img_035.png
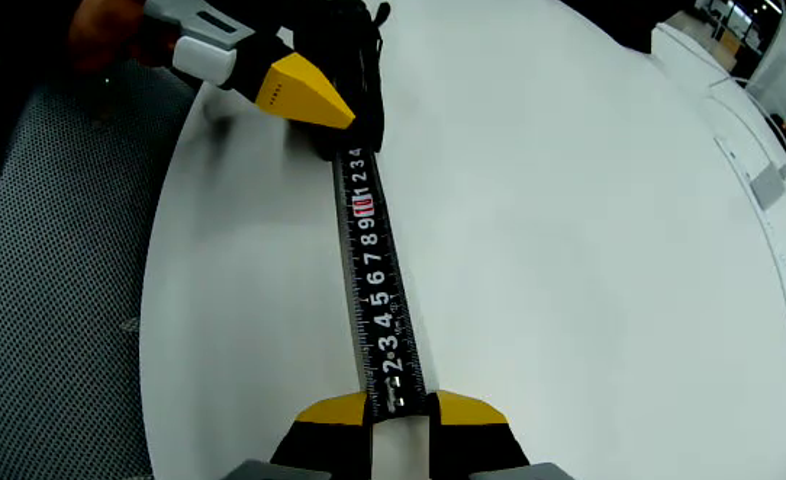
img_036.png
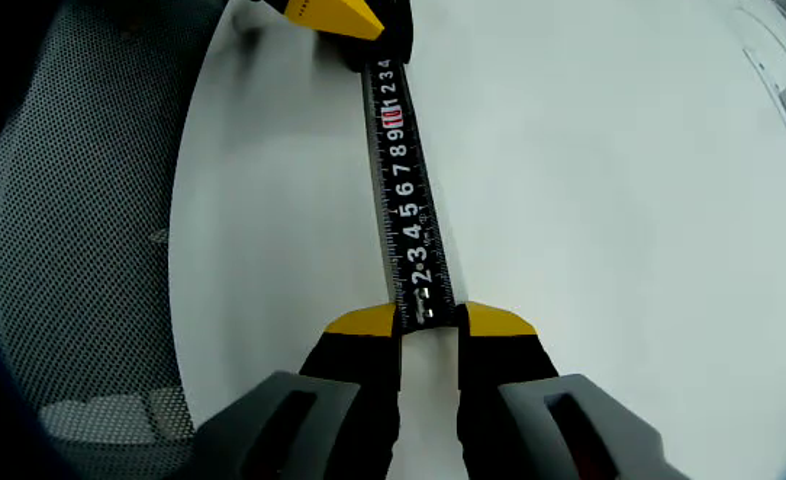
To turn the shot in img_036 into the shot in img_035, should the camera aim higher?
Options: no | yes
yes
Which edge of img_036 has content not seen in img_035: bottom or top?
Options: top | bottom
bottom
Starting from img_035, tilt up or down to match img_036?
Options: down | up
down
